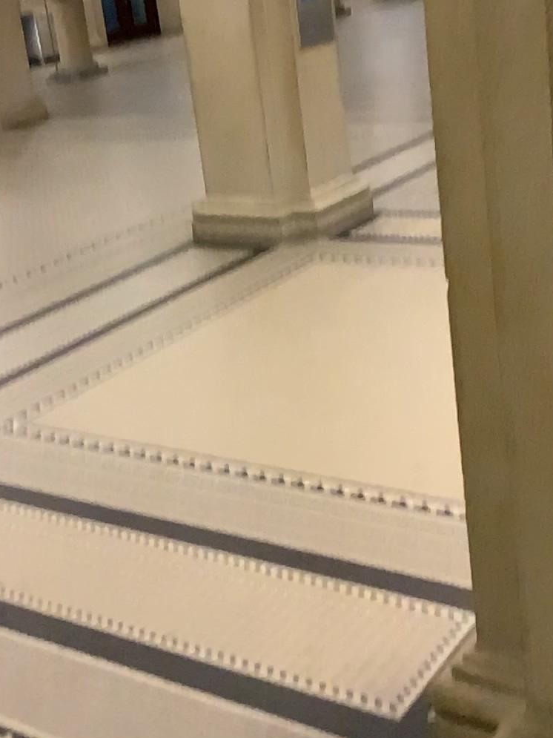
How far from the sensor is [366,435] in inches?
167

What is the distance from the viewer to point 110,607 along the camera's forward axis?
3414 mm

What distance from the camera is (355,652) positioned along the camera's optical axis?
10.5 feet

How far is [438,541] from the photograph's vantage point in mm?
3655

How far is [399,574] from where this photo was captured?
336 cm

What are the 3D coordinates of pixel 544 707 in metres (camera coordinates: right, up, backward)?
(0.52, -0.66, -2.39)

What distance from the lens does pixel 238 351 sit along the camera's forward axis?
193 inches

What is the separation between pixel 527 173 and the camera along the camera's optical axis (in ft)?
6.63

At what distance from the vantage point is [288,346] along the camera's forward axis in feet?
16.2

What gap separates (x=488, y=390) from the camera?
7.30 ft
